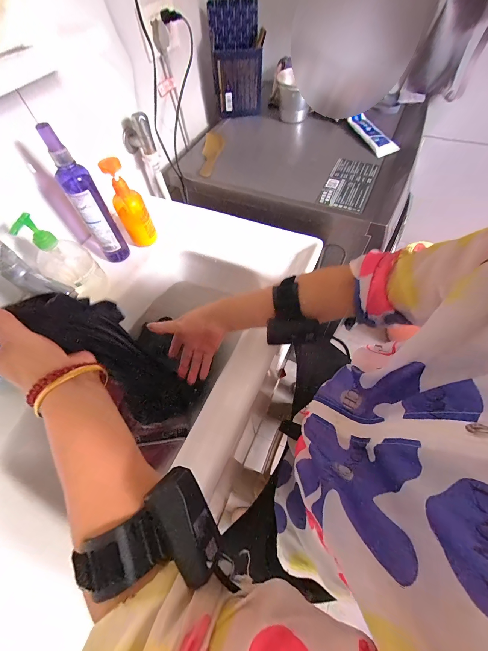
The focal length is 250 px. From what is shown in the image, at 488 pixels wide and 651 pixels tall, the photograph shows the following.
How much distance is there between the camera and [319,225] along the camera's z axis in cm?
53.8

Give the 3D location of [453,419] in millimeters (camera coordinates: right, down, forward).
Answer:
(154, 69, 183)

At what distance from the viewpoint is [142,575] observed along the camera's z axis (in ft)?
0.54

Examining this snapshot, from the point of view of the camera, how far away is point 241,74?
65.7 centimetres

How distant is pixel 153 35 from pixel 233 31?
22.3 centimetres

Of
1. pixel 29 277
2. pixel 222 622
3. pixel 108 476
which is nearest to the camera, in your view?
pixel 222 622

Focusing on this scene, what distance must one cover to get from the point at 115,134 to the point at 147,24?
217 millimetres

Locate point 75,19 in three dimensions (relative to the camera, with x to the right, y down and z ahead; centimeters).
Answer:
(-29.6, -53.8, 43.8)

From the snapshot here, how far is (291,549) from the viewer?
44.6 cm

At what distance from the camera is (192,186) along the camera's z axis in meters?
0.61

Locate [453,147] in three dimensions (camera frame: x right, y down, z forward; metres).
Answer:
(0.657, -0.558, 0.781)

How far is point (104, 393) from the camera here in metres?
0.23

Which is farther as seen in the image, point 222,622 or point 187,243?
point 187,243

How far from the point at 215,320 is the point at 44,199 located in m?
0.38

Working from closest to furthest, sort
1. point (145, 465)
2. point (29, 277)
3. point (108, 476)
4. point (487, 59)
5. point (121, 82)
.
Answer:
point (108, 476) < point (145, 465) < point (29, 277) < point (121, 82) < point (487, 59)

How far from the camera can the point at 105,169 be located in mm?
417

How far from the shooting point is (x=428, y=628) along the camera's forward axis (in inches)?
4.94

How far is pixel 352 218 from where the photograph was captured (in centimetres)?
49.1

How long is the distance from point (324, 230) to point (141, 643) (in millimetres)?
604

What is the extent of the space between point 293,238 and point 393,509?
468 millimetres

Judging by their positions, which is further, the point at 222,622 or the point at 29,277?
the point at 29,277

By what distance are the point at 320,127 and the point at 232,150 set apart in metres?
0.30

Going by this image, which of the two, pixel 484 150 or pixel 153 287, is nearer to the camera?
pixel 153 287
